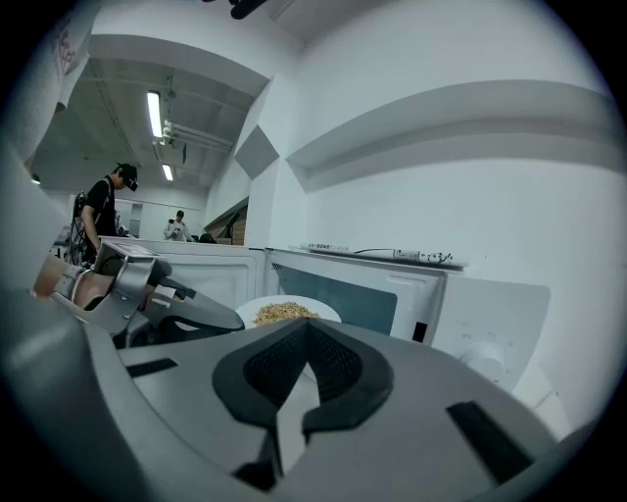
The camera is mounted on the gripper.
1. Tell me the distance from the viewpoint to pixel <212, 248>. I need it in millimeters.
260 mm.
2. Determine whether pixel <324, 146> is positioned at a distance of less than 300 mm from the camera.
No.
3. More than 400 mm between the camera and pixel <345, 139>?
Yes.
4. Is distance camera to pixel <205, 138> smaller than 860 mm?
No.
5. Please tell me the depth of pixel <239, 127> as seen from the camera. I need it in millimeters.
2085 mm.
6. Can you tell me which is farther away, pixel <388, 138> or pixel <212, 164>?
Pixel <212, 164>.
